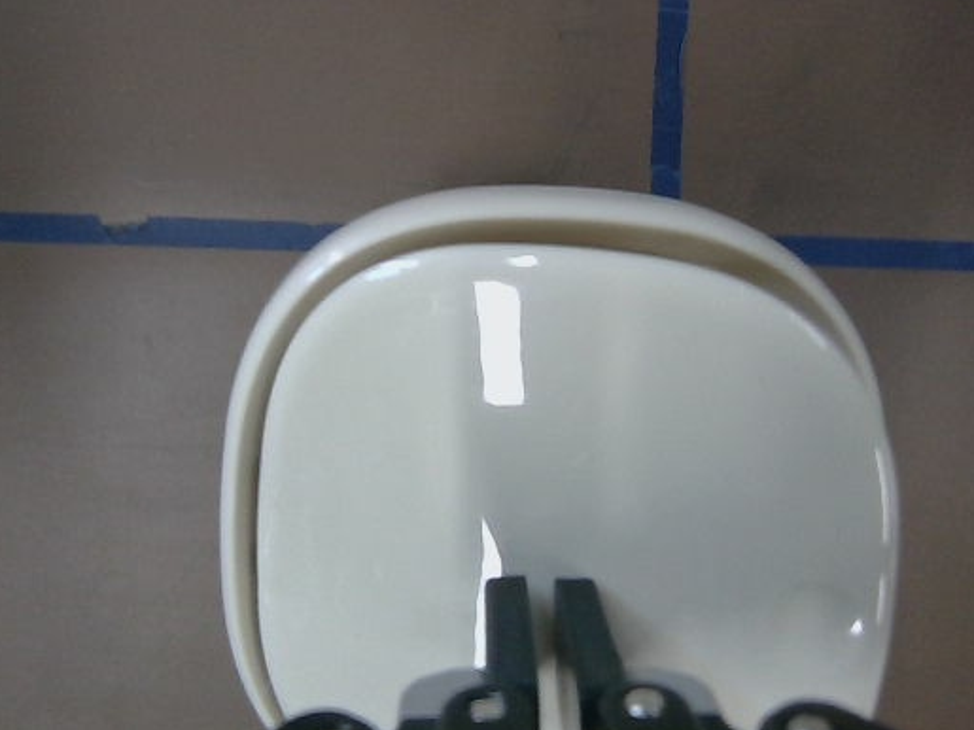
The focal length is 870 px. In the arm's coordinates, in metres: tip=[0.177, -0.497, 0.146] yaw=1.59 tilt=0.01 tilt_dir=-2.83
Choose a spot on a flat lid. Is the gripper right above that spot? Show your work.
Flat lid: at (623, 411)
Where the gripper would land: (512, 449)
Gap right in the image: about 0.019 m
Gap up in the image: about 0.038 m
Image right, in the arm's axes = (cos(yaw), sin(yaw)) = (cos(1.59), sin(1.59)) = (-0.019, 1.000)
Image up, in the arm's axes = (-sin(yaw), cos(yaw)) = (-1.000, -0.019)
Move = gap right * image right + gap up * image up = 0.019 * (-0.019, 1.000) + 0.038 * (-1.000, -0.019) = (-0.038, 0.018) m
New position = tip + move = (0.177, -0.497) + (-0.038, 0.018) = (0.139, -0.479) m
Distance to move = sqrt((-0.038)^2 + 0.018^2) = 0.042 m
Lined up (within 0.02 m)? 0.042 >= 0.02, so no
